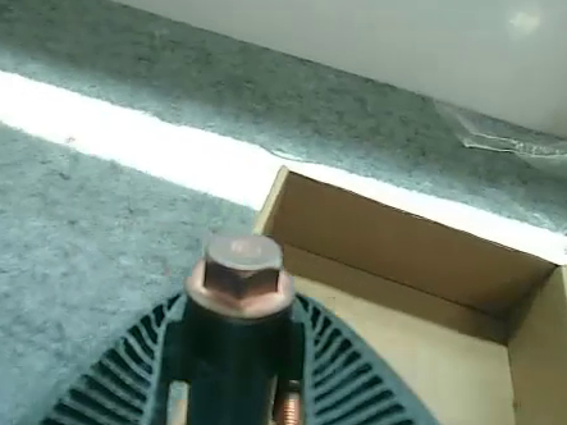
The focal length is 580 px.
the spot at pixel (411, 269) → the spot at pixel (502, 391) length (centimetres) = 7.1
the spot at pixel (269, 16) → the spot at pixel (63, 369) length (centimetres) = 31.7
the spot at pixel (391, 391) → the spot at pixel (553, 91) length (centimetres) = 43.3
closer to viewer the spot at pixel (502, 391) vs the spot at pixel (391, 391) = spot at pixel (391, 391)
